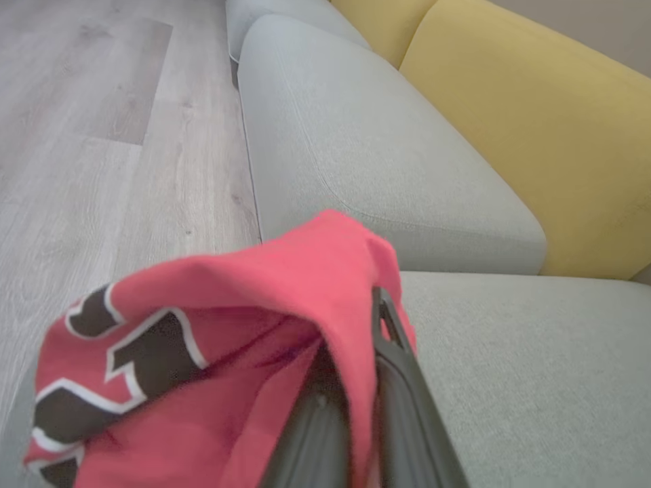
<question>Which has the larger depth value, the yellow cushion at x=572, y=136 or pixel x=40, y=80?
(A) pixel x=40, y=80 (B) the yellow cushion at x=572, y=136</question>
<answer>A</answer>
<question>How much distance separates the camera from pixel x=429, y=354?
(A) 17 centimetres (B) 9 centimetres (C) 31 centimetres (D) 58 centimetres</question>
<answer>C</answer>
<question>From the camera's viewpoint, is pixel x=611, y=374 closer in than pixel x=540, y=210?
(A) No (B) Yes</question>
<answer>B</answer>
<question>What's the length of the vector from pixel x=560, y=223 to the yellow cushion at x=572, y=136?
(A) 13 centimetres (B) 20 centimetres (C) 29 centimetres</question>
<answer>B</answer>
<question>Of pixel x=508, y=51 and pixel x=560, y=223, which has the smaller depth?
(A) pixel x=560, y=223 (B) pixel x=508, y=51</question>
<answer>A</answer>
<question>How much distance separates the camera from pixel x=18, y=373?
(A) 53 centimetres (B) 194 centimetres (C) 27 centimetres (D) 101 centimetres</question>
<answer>A</answer>
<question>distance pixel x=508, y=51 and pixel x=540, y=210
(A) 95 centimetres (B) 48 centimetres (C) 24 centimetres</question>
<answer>B</answer>
